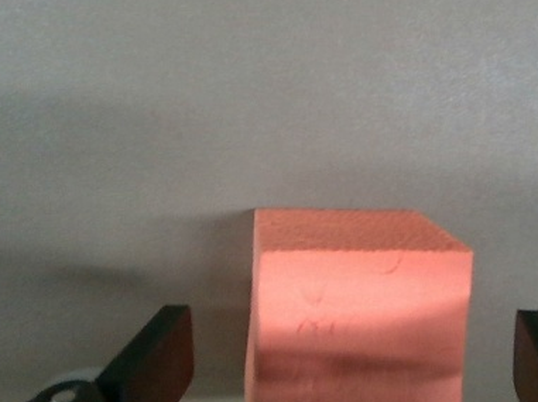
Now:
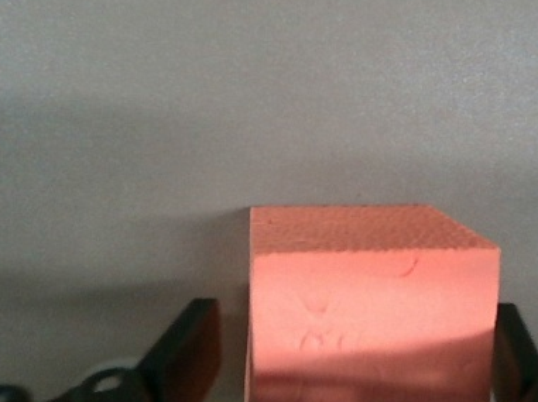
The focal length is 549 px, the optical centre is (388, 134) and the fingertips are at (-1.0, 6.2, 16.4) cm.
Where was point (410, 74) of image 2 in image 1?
[401, 92]
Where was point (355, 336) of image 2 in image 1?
[345, 324]
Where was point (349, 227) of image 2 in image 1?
[343, 229]
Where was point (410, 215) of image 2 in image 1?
[397, 219]
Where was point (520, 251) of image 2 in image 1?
[496, 254]
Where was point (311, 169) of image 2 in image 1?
[310, 177]
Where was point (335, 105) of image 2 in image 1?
[333, 119]
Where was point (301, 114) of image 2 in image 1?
[302, 127]
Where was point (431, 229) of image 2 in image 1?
[415, 233]
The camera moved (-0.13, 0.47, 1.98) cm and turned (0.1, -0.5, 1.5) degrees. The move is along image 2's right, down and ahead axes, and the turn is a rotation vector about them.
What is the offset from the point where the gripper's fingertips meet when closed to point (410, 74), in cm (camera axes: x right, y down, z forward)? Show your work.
Same point in image 1: (401, 92)
Lens distortion: small
Corrected for the turn = (401, 92) rotated by (-0.1, 0.5, -1.5) degrees = (405, 93)
Shift in y = 93 − 74 = 19 px
Pixels from centre = 93 − 134 = -41 px
Depth = (focal length × move down − pixels from centre × move ahead) / shift = (549 × 0.47 − (-41) × 1.98) / 19 = (258.03 − (-81.18)) / 19 = 339.21 / 19 = 17.9 cm
Right of the camera = (x − centre x) × depth / focal length = (410 − 388) × 17.9 / 549 = 0.7 cm
Down from the camera = (y − centre y) × depth / focal length = (74 − 134) × 17.9 / 549 = -2.0 cm
From the fingertips = (right, down, depth) − fingertips = (0.7, -2.0, 17.9) − (-1.0, 6.2, 16.4) = (1.7, -8.2, 1.5) cm
Between the fingers? no
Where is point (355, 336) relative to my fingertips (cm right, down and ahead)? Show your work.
Same point in image 1: (345, 324)
Lens distortion: small
Corrected for the turn = (345, 324) rotated by (-0.1, 0.5, -1.5) degrees = (355, 326)
Shift in y = 326 − 336 = -10 px
Pixels from centre = 326 − 134 = 192 px
Depth = (focal length × move down − pixels from centre × move ahead) / shift = (549 × 0.47 − 192 × 1.98) / (-10) = (258.03 − 380.16) / (-10) = -122.13 / (-10) = 12.2 cm
Right of the camera = (x − centre x) × depth / focal length = (355 − 388) × 12.2 / 549 = -0.7 cm
Down from the camera = (y − centre y) × depth / focal length = (336 − 134) × 12.2 / 549 = 4.5 cm
From the fingertips = (right, down, depth) − fingertips = (-0.7, 4.5, 12.2) − (-1.0, 6.2, 16.4) = (0.3, -1.7, -4.2) cm
Between the fingers? no
